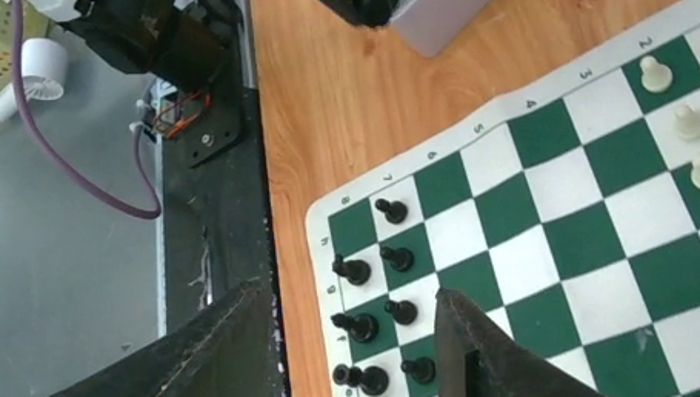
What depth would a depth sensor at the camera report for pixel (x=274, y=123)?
22.1 in.
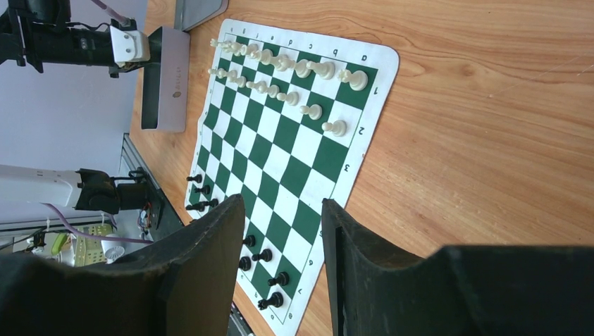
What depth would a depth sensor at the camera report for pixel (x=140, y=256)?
3.0 in.
